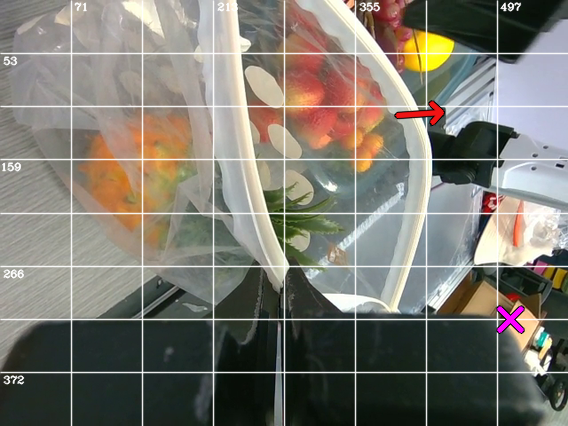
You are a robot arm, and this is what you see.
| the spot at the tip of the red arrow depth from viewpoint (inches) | 24.1 |
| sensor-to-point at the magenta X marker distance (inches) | 49.1 |
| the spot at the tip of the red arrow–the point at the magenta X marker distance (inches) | 39.6 |
